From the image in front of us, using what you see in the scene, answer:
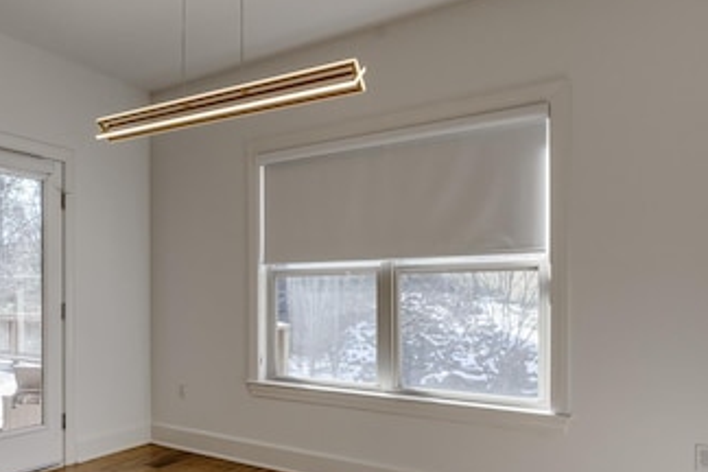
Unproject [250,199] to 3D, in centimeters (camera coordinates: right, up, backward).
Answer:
(-82, 26, -447)

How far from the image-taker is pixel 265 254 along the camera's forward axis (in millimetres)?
4399

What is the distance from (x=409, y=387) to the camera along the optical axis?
12.6 ft

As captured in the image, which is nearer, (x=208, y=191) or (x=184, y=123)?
(x=184, y=123)

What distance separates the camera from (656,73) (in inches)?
130

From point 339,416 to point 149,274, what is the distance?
2.16 m

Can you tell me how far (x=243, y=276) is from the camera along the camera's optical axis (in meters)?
4.45

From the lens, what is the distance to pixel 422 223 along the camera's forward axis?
3.81 meters

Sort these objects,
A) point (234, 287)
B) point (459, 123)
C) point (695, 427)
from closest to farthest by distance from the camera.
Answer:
point (695, 427) → point (459, 123) → point (234, 287)

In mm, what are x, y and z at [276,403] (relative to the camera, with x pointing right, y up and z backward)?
(-592, -1252, -4216)

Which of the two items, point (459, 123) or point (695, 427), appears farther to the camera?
point (459, 123)

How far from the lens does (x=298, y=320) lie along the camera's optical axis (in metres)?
4.33

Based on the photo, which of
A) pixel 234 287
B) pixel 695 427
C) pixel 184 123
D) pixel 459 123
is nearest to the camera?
pixel 184 123

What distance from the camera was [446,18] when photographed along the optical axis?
3885 millimetres

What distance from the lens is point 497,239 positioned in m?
3.59

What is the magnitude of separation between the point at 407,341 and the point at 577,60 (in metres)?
1.88

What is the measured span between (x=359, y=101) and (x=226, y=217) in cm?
136

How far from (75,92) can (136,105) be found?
2.04 feet

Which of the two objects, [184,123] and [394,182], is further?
[394,182]

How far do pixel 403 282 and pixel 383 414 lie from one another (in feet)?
2.86

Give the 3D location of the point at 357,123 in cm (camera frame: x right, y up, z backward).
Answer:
(-1, 73, -408)

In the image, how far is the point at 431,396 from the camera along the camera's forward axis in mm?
3742

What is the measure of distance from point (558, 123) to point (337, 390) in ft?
6.99
